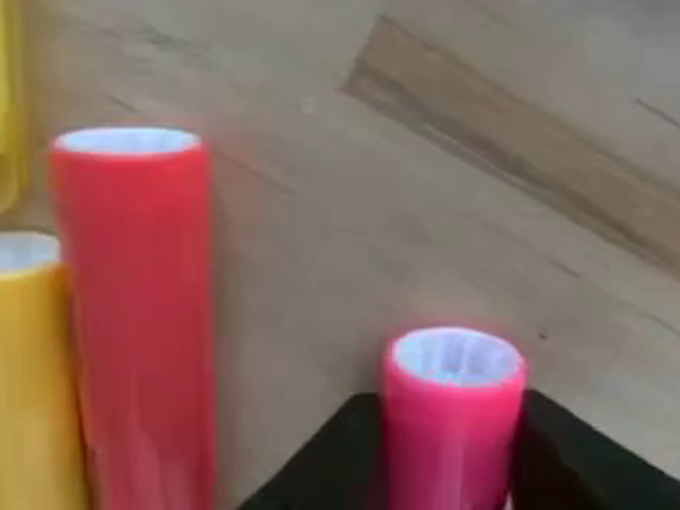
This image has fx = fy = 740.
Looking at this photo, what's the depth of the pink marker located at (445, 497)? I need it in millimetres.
91 millimetres
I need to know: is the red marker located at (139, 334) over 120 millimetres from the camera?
No
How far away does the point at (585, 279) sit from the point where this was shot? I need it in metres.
0.098 metres
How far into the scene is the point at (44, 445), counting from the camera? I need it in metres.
0.098 metres
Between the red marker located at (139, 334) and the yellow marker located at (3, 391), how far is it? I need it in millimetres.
20 millimetres
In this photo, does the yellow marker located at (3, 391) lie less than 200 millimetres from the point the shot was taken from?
Yes
